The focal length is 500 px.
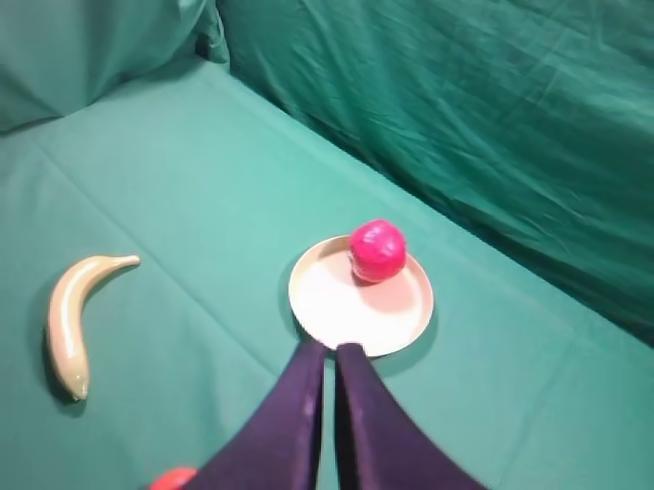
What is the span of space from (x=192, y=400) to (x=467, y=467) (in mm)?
304

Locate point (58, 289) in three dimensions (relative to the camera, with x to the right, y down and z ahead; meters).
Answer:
(-0.319, 0.063, 0.609)

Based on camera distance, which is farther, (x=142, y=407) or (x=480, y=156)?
(x=480, y=156)

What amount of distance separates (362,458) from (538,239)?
707 millimetres

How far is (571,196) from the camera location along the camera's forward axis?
64.0 cm

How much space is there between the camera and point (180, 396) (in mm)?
565

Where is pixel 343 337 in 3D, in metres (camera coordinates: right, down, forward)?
(0.022, 0.124, 0.620)

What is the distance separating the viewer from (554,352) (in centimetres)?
62.8

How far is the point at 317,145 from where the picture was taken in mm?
856

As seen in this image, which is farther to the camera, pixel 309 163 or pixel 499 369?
pixel 309 163

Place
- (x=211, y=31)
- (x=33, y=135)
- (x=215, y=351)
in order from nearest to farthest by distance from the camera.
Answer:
(x=215, y=351) → (x=33, y=135) → (x=211, y=31)

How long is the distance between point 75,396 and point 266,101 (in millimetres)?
591

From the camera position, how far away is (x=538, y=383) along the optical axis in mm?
601

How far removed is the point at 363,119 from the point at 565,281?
1.288 ft

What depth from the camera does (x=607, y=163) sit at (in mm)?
584

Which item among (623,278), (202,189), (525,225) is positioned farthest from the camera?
(202,189)

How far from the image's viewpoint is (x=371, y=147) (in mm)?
849

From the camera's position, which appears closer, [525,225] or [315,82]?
[525,225]

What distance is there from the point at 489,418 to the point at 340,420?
0.530 m

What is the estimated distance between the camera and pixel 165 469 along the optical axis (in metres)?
0.517

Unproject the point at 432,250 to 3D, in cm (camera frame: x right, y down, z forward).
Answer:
(15.3, 2.0, 72.2)

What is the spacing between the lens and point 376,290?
66.8cm

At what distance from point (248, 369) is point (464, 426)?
25.1cm
